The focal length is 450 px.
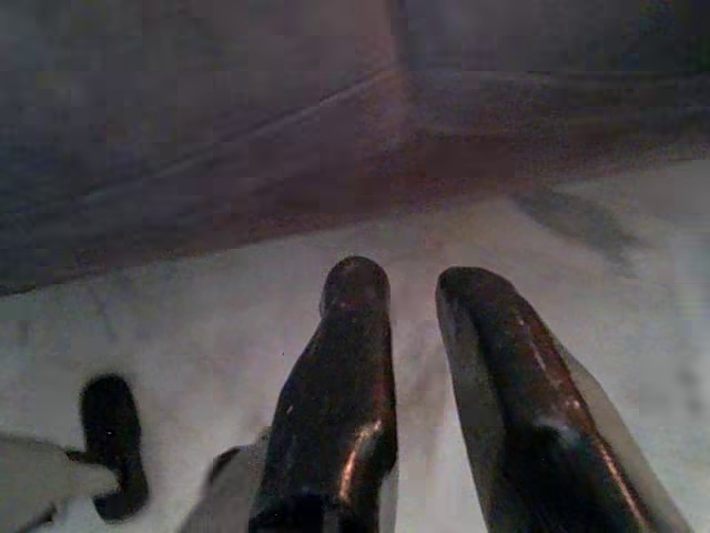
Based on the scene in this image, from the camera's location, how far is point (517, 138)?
0.294m

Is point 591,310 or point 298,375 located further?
point 591,310

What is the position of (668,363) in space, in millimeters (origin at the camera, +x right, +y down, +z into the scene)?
(435, 156, 630)

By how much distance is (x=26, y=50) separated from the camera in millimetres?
218

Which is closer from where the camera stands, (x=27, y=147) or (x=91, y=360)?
(x=27, y=147)

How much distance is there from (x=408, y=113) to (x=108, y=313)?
59.0 centimetres

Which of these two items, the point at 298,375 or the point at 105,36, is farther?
the point at 105,36

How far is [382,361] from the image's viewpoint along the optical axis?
0.065m

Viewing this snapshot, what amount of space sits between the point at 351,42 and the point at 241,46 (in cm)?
5.8

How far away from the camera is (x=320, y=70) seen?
23.9 centimetres

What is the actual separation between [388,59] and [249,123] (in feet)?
0.282

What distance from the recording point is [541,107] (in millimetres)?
266

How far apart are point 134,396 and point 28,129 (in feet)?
1.655

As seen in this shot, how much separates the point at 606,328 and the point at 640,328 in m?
0.048

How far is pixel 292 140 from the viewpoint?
10.32 inches

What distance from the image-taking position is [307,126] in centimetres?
25.7

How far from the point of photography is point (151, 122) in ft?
0.776

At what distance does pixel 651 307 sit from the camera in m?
0.642

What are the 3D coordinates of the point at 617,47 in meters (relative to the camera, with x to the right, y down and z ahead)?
(0.138, -0.112, 0.241)

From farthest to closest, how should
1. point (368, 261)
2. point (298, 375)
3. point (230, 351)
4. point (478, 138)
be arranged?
point (230, 351)
point (478, 138)
point (368, 261)
point (298, 375)

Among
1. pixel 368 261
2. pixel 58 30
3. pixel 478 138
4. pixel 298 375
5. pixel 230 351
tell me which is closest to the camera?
pixel 298 375

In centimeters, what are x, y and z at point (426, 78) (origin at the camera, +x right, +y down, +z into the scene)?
(3.7, -10.0, 25.3)

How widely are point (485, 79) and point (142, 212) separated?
22.6 centimetres
